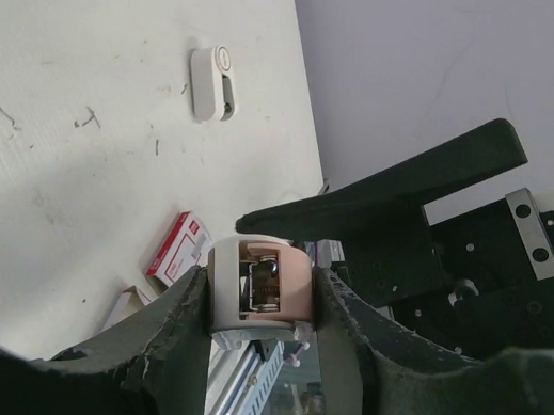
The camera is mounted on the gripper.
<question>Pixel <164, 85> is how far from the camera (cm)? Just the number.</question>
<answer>33.4</answer>
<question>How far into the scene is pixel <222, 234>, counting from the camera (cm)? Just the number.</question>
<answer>40.9</answer>
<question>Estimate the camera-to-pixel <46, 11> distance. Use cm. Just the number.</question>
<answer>23.3</answer>
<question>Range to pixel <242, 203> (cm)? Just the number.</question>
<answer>45.3</answer>
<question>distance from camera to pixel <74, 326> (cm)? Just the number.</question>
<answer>23.8</answer>
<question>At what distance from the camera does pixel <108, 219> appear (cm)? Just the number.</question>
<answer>26.9</answer>
